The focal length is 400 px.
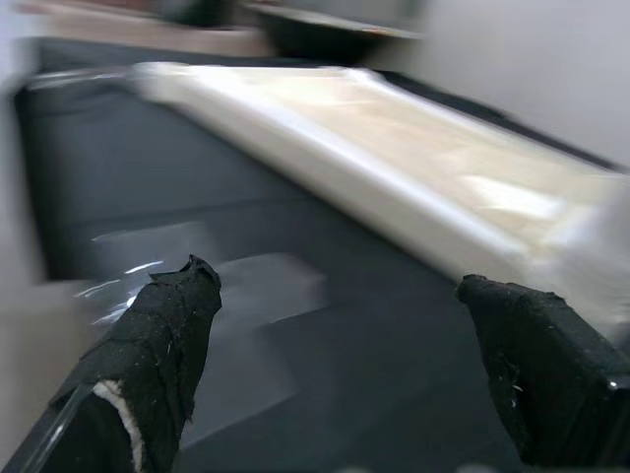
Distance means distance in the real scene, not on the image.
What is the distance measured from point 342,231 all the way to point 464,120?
325mm

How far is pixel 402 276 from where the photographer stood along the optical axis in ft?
0.821

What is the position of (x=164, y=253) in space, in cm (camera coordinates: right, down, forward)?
(-8.9, 0.9, 22.9)

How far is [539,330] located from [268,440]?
0.114 metres

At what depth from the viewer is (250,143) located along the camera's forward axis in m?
0.362

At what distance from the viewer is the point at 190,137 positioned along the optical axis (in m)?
0.370

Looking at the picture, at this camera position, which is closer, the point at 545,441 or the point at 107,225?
the point at 545,441

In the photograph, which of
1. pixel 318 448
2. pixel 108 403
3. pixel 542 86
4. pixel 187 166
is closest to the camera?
pixel 108 403

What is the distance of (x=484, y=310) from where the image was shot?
0.092 m

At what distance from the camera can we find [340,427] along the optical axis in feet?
0.522

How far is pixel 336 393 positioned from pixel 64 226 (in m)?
0.192

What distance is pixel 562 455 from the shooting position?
6.6 cm

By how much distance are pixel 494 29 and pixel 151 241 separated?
2.737 feet

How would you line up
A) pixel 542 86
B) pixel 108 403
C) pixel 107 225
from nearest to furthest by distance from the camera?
1. pixel 108 403
2. pixel 107 225
3. pixel 542 86

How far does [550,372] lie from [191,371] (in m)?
0.067

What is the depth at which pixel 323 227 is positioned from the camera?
283mm

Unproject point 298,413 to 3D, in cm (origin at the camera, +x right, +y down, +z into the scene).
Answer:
(-0.9, 7.1, 16.1)

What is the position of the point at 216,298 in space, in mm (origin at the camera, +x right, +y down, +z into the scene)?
(-26, 15, 98)

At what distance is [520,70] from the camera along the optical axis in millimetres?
785

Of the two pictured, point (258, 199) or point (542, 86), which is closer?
point (258, 199)

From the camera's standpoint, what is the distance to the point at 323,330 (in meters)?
0.201
